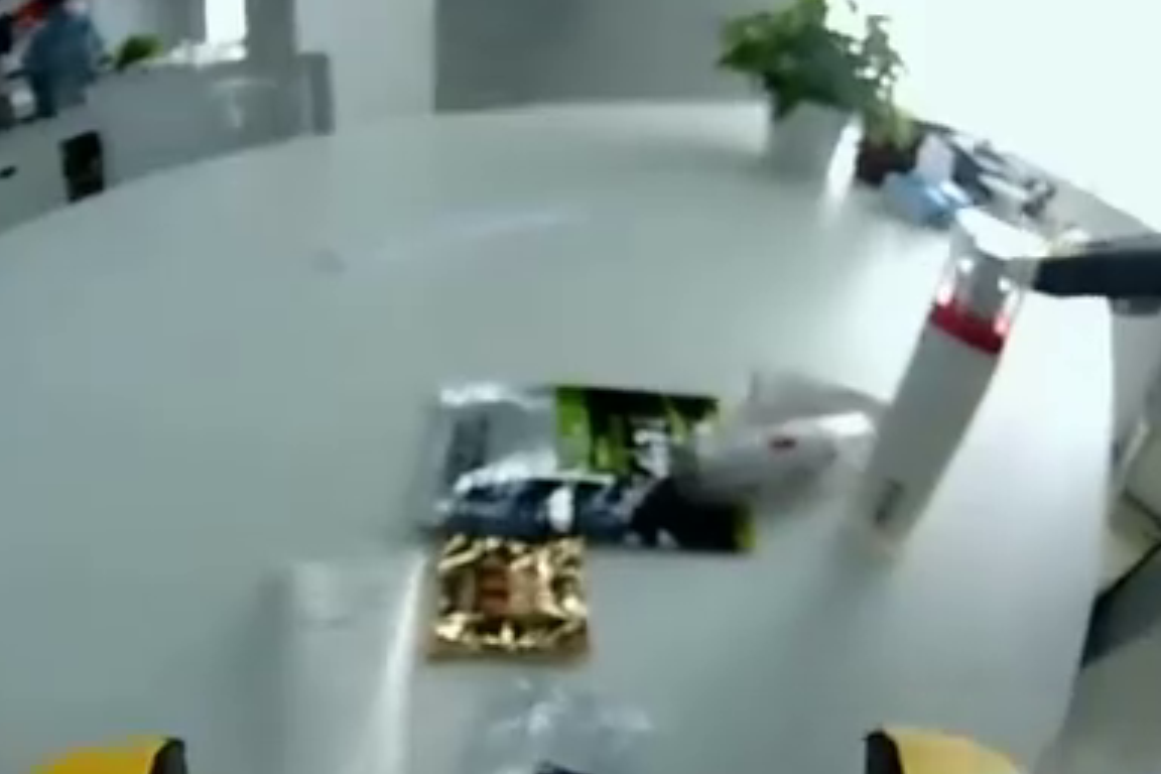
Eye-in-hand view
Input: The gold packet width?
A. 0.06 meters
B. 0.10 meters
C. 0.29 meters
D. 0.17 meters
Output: A
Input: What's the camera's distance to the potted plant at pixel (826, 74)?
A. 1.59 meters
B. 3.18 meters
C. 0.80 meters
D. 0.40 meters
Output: C
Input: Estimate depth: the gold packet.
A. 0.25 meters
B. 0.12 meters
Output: A
